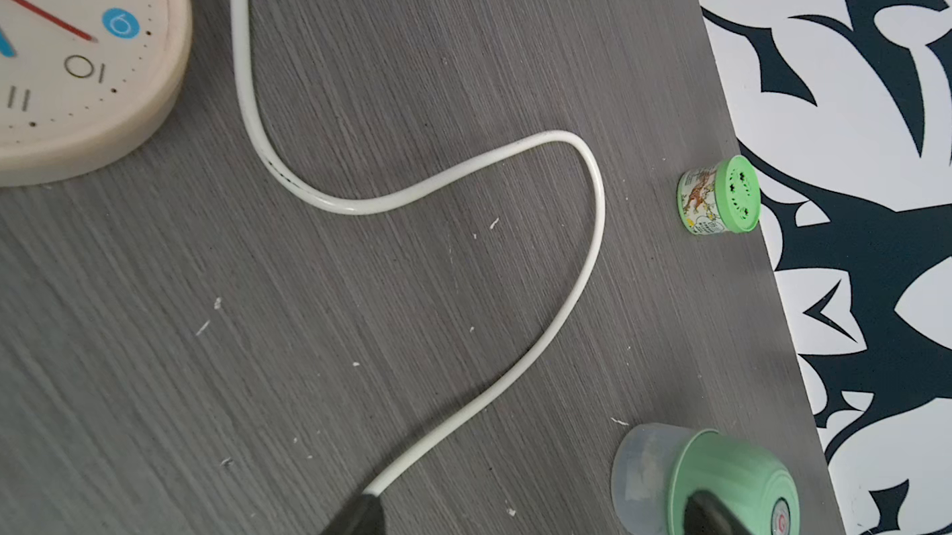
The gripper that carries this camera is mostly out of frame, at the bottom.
- What is the two-direction offset between the gripper axis and the clock in millimeters? Digits only. Count left and up as positive.
= [162, 92]
- Along the tool's pointing axis, how far past the tip is the clock in millimeters? Digits only.
= 105
